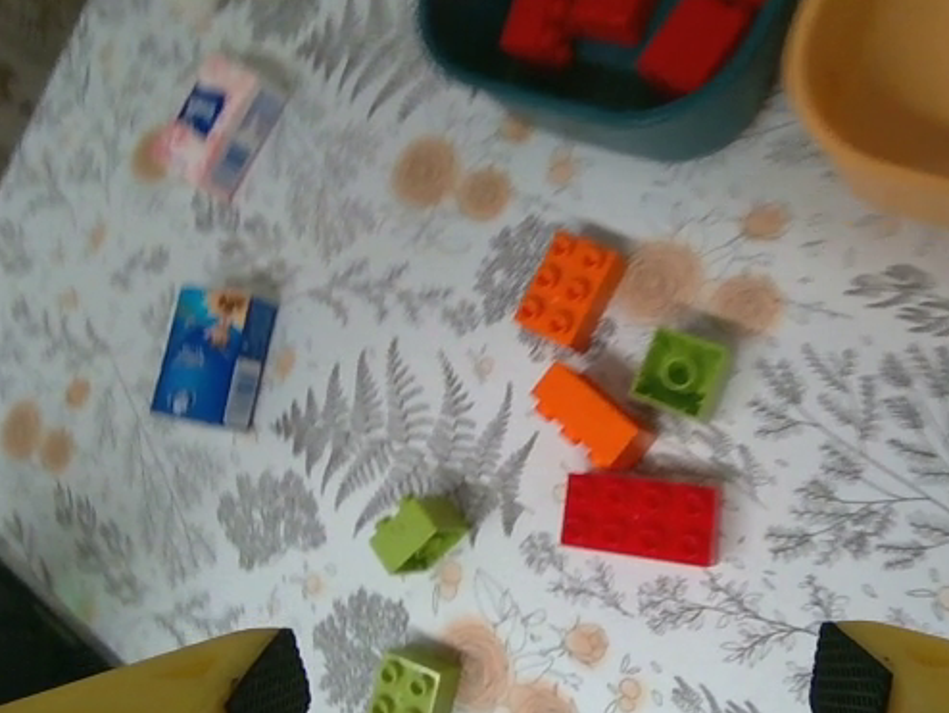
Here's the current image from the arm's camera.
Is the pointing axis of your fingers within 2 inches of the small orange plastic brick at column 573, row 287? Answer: yes
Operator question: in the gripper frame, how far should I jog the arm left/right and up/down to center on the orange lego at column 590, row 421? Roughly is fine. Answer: right: 1 inch; down: 3 inches
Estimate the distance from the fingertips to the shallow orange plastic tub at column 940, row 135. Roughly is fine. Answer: roughly 12 inches
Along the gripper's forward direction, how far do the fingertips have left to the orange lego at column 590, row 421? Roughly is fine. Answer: roughly 8 inches
